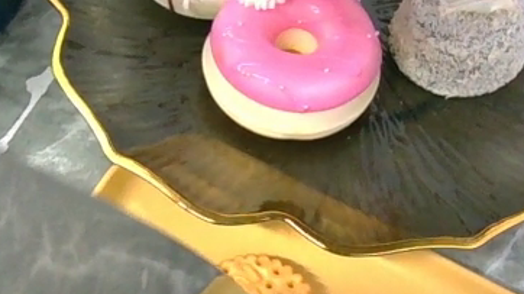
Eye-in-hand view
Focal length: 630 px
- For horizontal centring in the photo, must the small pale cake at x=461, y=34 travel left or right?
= left
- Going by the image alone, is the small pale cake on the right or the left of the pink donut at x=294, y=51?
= right
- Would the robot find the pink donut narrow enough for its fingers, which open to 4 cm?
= No
